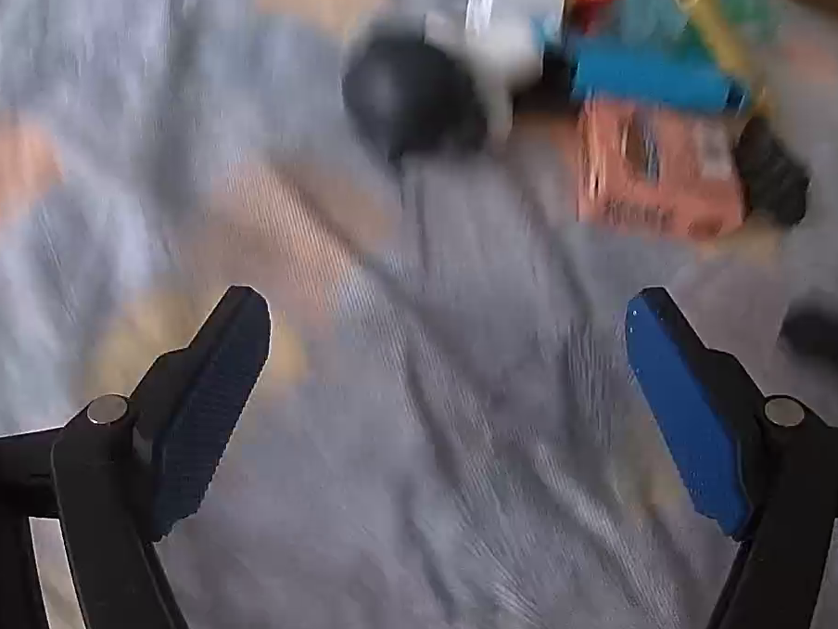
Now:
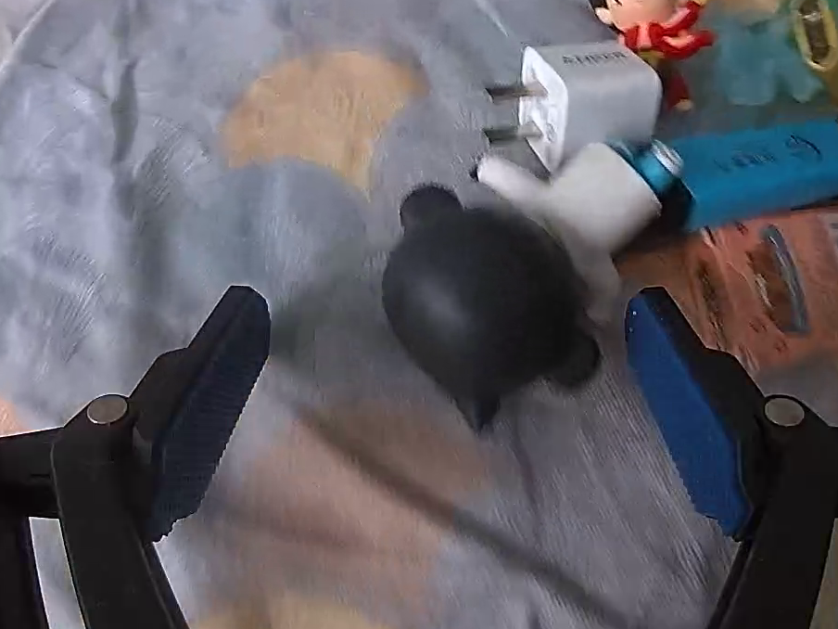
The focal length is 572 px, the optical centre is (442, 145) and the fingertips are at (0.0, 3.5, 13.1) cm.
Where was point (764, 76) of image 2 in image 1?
[655, 19]
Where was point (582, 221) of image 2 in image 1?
[487, 63]
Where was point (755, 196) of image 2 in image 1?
[626, 83]
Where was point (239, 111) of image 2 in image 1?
out of view
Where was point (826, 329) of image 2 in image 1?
[674, 191]
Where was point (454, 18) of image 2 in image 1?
out of view
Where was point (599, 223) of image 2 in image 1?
[499, 66]
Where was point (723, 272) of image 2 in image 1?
[595, 130]
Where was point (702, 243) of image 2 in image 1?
[584, 111]
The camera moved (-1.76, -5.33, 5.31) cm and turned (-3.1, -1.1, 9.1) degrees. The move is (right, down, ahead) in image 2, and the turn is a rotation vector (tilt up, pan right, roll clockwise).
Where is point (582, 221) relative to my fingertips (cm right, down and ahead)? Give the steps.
In image 1: (487, 63)
Lens distortion: small
Without the rotation = (487, 63) rotated by (3.1, 1.1, -9.1) degrees = (482, 24)
Parallax in y = 24 - 221 = -197 px
Pixels from centre = 24 - 145 = -121 px
Depth = (focal length * move down - pixels from centre * move ahead) / parallax = (572 * (-5.33) - (-121) * 5.31) / (-197) = (-3048.76 - (-642.51)) / (-197) = -2406.25 / (-197) = 12.2 cm
Right of the camera = (x - centre x) * depth / focal length = (582 - 442) * 12.2 / 572 = 3.0 cm
Down from the camera = (y - centre y) * depth / focal length = (221 - 145) * 12.2 / 572 = 1.6 cm
From the fingertips = (right, down, depth) - fingertips = (3.0, 1.6, 12.2) - (0.0, 3.5, 13.1) = (3.0, -1.9, -0.9) cm
Between the fingers? no
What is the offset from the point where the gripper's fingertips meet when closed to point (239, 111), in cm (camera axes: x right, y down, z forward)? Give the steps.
In image 1: out of view, so can't triangulate
Depth by eye: about 15.1 cm
Right of the camera: about -5.6 cm
Down from the camera: about -0.9 cm
From the fingertips = (right, down, depth) - fingertips = (-5.6, -0.9, 15.1) - (0.0, 3.5, 13.1) = (-5.6, -4.4, 2.0) cm
Between the fingers? no
